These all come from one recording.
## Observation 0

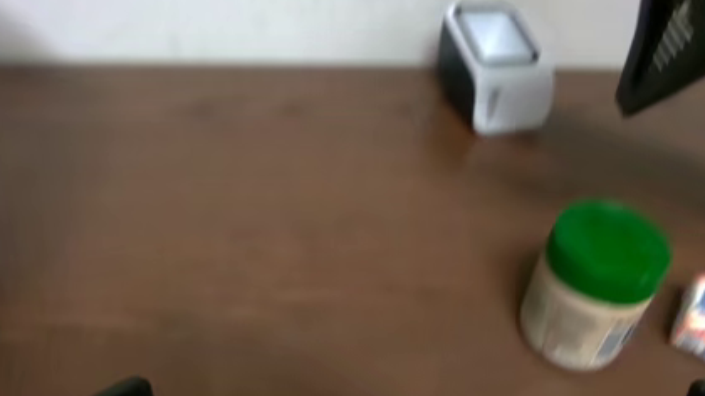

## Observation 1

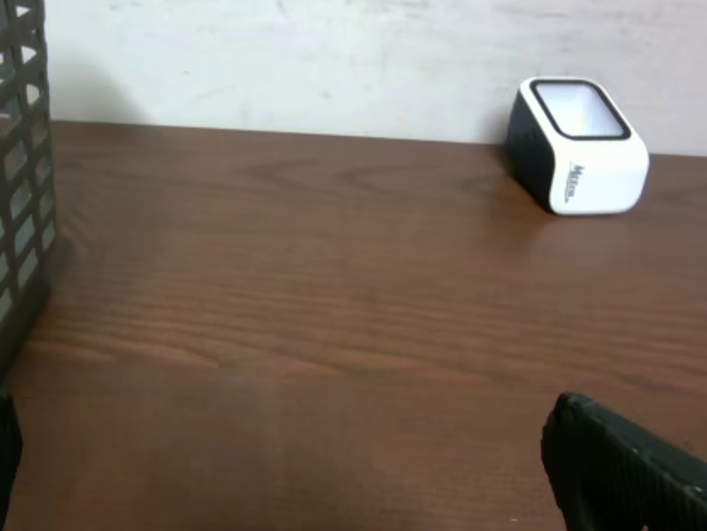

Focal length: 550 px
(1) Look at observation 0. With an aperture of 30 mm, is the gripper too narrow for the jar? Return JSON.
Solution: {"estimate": true}
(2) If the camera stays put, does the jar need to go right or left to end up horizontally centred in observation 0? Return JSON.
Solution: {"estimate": "left"}
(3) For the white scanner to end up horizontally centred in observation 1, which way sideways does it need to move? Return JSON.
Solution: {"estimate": "left"}
